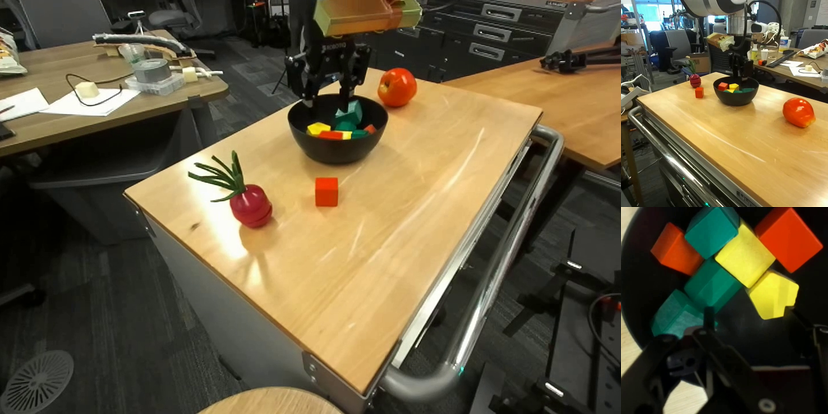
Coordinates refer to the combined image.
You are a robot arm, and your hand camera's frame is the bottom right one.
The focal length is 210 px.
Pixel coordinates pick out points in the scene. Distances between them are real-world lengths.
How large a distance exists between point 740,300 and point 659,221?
0.343ft

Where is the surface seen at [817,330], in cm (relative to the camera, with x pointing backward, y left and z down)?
(-12.8, -5.6, 1.2)

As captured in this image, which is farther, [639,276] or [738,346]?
[738,346]

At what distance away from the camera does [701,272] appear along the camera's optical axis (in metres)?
0.18

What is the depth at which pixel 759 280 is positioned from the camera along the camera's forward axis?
0.18m

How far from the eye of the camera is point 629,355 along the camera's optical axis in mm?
243

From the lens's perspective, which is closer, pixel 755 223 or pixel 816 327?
pixel 816 327

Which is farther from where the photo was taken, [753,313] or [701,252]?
[753,313]

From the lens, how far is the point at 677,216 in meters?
0.17

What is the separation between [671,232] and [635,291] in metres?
0.05

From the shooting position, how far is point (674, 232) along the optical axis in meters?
0.16

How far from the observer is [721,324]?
0.22 meters

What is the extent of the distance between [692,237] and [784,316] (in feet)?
0.32

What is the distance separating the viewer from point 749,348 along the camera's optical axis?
8.80 inches

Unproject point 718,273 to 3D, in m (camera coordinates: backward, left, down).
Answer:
(-0.176, 0.005, -0.031)

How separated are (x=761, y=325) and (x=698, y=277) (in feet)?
0.29

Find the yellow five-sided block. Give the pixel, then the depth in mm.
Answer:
(775,293), 180 mm

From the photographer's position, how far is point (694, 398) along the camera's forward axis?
0.897 feet
